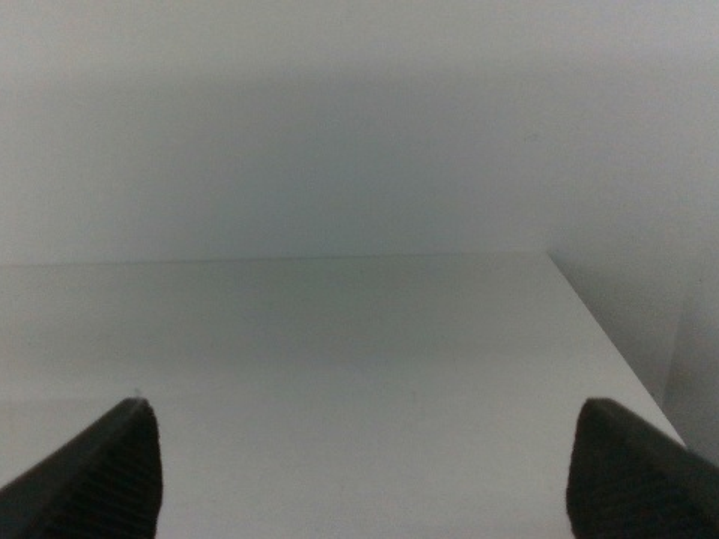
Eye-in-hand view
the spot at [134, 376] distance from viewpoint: 47 cm
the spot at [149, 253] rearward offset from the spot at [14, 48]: 9 cm
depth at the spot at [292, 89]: 59 cm
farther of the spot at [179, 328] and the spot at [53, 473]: the spot at [179, 328]
